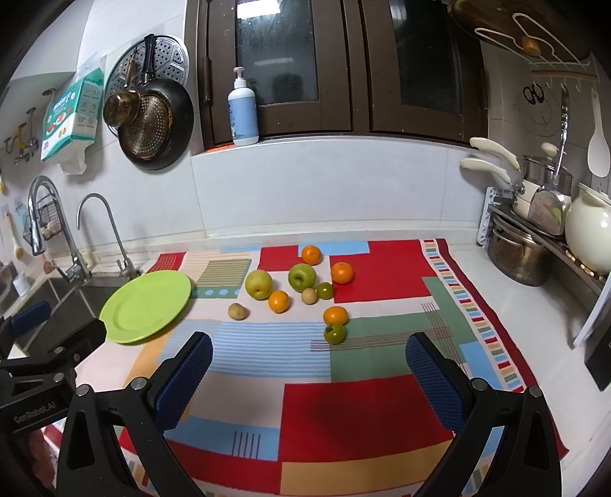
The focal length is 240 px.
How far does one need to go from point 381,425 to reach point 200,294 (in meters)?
0.380

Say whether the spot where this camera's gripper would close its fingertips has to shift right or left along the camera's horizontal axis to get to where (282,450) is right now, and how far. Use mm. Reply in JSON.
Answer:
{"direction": "left", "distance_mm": 28}

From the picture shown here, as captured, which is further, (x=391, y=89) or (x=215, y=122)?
(x=215, y=122)

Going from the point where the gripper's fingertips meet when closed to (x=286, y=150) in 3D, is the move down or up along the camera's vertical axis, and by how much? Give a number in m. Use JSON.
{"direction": "up", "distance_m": 0.270}

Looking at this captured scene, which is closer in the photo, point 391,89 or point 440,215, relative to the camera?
point 391,89

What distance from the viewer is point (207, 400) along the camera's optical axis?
0.232 m

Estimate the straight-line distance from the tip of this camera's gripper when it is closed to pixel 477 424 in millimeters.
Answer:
100

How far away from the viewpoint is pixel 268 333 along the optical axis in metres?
0.331

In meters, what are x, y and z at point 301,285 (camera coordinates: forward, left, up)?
(0.392, 0.012, -0.038)

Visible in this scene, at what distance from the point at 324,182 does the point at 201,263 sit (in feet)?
1.113

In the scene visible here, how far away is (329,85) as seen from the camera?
427 mm

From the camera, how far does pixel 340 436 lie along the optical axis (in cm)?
19.4

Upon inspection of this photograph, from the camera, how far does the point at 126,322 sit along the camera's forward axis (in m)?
0.341

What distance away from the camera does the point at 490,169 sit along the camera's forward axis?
380 millimetres

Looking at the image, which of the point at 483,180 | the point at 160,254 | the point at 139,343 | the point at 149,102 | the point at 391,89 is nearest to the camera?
the point at 139,343

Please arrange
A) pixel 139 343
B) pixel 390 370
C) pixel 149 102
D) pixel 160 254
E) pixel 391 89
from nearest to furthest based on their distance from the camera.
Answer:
pixel 390 370
pixel 139 343
pixel 149 102
pixel 391 89
pixel 160 254

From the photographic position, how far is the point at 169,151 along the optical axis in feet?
1.350

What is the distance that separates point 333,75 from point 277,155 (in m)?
0.241

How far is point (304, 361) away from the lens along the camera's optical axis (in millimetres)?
287

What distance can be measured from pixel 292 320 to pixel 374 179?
34.4 centimetres

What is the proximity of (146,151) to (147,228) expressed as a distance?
0.743 feet

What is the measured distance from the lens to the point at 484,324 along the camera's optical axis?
0.976 feet

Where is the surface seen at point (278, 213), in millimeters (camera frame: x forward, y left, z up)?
(524, 70, 113)

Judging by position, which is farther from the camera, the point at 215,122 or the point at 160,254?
the point at 160,254

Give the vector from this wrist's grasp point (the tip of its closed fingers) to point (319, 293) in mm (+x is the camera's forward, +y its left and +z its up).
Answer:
(258, -16, -13)

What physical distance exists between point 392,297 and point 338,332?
137 millimetres

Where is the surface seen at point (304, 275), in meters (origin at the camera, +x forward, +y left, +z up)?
(0.391, 0.007, -0.021)
